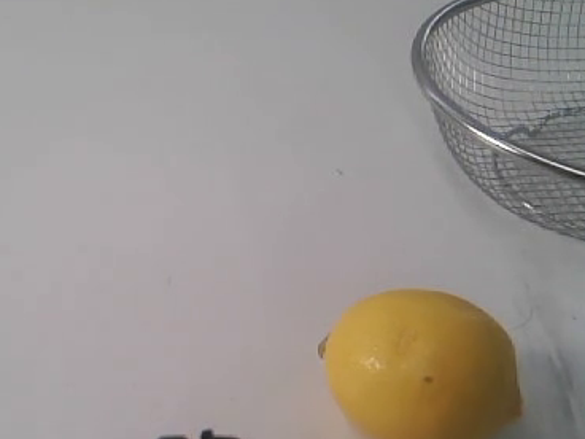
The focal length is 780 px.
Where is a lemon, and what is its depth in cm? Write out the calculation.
Location: (420, 363)
Edges: (334, 396), (514, 351)
Size in pixels = sqrt((514 - 334)^2 + (396 - 351)^2) = 186 px
Real size: about 5.7 cm
Distance = focal length * real size / size in pixels = 780 * 5.7 / 186 = 23.9 cm
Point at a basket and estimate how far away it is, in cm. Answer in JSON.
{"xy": [558, 80], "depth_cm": 44.0}
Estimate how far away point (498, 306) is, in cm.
32.7
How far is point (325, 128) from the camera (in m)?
0.441
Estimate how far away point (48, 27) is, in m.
0.553
